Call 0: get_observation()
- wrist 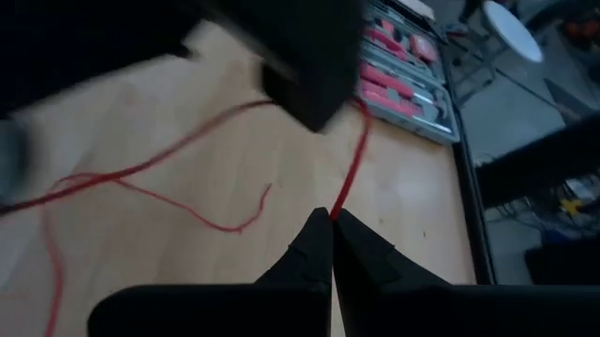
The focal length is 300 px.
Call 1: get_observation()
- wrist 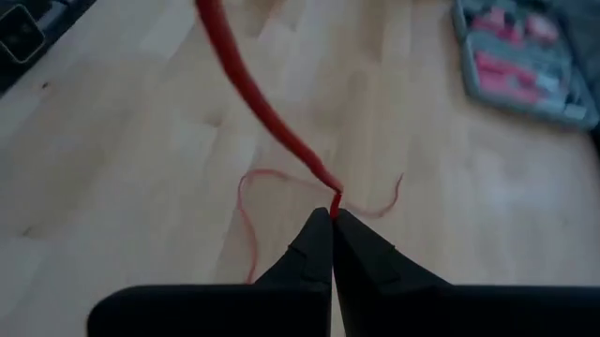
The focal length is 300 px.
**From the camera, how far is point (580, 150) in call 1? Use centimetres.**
43.7

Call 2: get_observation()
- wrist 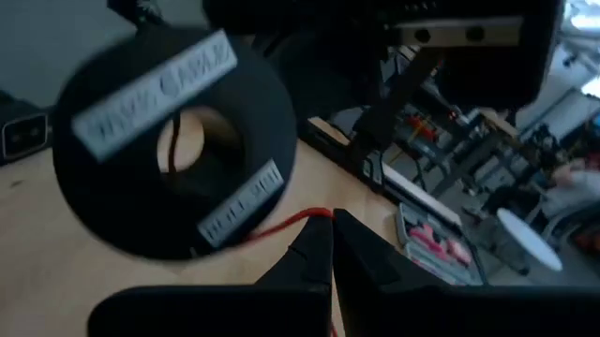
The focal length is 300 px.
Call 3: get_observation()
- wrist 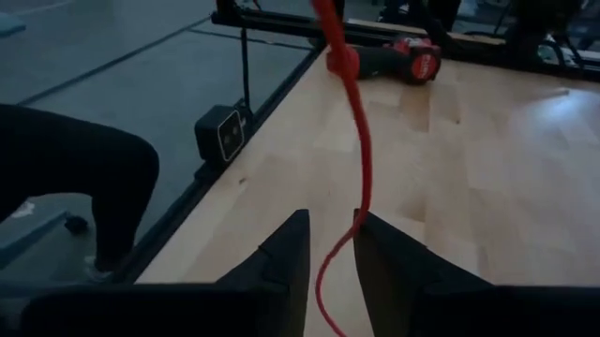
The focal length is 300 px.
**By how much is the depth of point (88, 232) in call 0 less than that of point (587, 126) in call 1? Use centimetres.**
21.4

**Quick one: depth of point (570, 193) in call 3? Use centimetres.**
31.5

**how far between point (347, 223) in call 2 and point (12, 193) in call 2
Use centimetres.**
34.7

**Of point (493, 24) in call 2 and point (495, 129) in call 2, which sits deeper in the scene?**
point (495, 129) in call 2

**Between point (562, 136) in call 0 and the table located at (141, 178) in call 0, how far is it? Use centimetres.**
97.8

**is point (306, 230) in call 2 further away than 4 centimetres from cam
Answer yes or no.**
Yes.

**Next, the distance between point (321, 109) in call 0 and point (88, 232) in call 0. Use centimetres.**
22.5

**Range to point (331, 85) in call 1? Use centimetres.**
38.8

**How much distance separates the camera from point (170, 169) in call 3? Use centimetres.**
142.6

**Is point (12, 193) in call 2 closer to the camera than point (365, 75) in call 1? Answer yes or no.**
Yes.

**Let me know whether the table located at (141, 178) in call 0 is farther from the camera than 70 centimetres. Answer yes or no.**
No.

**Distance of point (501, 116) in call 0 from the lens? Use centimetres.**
258.7

